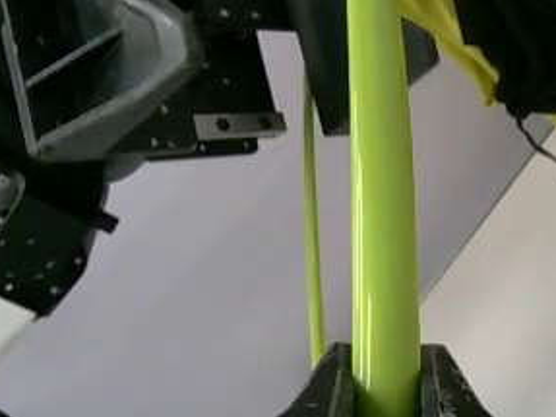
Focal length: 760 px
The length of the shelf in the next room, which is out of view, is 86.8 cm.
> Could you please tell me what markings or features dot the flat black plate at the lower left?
Small round holes
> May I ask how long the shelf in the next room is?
The shelf in the next room is 86.8 cm long.
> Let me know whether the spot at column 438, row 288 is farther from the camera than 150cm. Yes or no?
No
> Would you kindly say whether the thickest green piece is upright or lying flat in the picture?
Upright
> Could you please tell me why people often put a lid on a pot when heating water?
A lid keeps heat in, so the water boils sooner.
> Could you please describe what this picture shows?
A glossy lime-green bar runs down to a dark gripper at the bottom, with a thinner green bar behind it, black machine parts at the upper left, and yellow and black material at the upper right.
